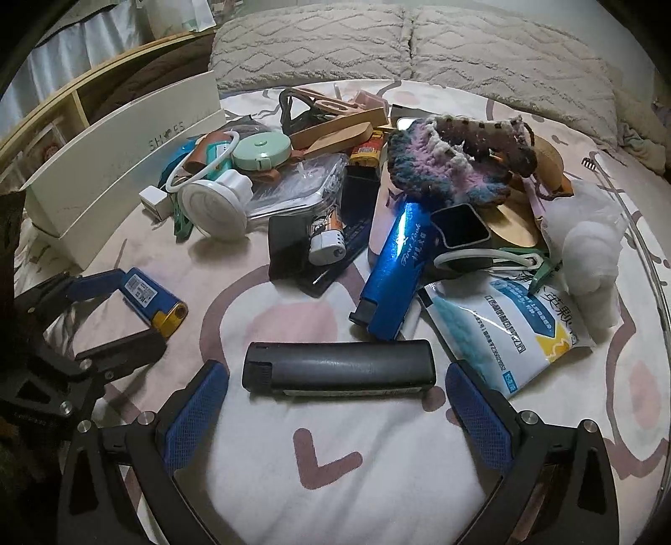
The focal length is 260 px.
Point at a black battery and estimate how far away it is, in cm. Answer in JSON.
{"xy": [340, 369], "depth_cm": 9.4}
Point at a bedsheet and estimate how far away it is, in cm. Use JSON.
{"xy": [357, 461], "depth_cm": 7.7}
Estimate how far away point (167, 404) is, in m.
0.07
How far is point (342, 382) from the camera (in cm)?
9.1
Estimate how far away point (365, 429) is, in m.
0.09
